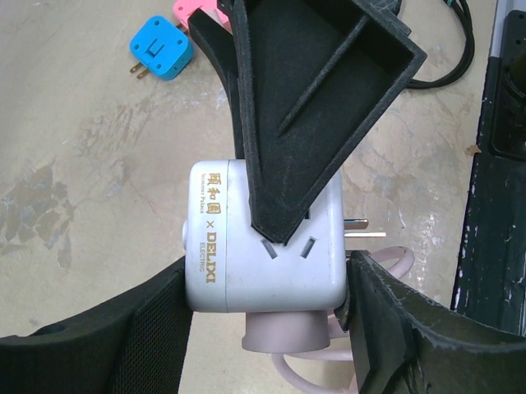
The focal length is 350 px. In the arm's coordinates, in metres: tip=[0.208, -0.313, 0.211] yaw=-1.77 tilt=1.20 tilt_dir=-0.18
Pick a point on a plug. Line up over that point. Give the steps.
Plug: at (161, 47)
Going straight down, the gripper lands at: (277, 257)
Gap right in the image ≈ -0.151 m
Gap up in the image ≈ 0.271 m
Image right, in the arm's axes = (cos(yaw), sin(yaw)) = (cos(-1.77), sin(-1.77)) = (-0.198, -0.980)
Image up, in the arm's axes = (-sin(yaw), cos(yaw)) = (0.980, -0.198)
Move = gap right · image right + gap up · image up = -0.151 · (-0.198, -0.980) + 0.271 · (0.980, -0.198) = (0.295, 0.094) m
Goal = tip + move = (0.208, -0.313) + (0.295, 0.094) = (0.503, -0.219) m
Length of the move = √(0.295² + 0.094²) = 0.310 m
Already lined up (within 0.02 m)? 0.310 ≥ 0.02, so no
